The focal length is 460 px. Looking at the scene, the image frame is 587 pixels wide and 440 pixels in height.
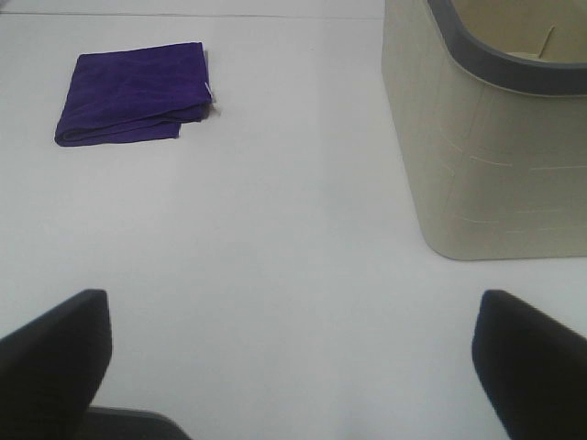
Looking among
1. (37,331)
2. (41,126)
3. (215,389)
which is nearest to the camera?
(37,331)

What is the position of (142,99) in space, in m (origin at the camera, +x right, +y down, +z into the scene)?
(-0.175, -0.122, 0.536)

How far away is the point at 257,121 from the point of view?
538 mm

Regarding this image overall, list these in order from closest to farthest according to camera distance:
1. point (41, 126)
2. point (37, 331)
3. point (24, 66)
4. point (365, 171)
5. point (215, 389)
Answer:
point (37, 331), point (215, 389), point (365, 171), point (41, 126), point (24, 66)

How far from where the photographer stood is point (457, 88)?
0.289 meters

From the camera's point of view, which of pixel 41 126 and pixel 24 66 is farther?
pixel 24 66

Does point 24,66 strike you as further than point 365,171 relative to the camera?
Yes

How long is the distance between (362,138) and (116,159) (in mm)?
271

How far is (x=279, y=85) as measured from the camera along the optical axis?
579mm

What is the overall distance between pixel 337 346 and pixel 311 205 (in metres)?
0.144

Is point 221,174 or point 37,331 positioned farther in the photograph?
point 221,174

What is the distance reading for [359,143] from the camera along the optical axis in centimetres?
50.9

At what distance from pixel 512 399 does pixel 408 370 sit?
261 mm

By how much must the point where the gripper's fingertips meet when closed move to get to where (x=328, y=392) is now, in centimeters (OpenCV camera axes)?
(2.6, 10.9, 22.2)

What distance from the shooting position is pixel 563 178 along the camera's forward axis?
0.319 metres

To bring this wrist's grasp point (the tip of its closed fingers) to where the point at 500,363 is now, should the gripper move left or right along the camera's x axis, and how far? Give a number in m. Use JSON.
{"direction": "right", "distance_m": 0.049}

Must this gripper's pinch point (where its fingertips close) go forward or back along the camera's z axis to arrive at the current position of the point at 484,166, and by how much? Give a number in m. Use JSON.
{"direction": "forward", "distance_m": 0.194}

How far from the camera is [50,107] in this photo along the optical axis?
56.1cm

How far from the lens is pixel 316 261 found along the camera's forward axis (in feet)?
1.358

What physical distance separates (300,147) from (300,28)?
24.3cm

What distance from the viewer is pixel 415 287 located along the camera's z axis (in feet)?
1.295

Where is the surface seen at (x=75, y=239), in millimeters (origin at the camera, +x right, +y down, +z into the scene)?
(-206, 33, 437)

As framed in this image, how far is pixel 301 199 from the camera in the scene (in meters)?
0.460

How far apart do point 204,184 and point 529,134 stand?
0.306 meters

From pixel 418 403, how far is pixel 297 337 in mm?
101

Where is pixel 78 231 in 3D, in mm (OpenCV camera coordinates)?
(-206, 26, 442)

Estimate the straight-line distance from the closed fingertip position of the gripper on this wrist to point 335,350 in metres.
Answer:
0.258
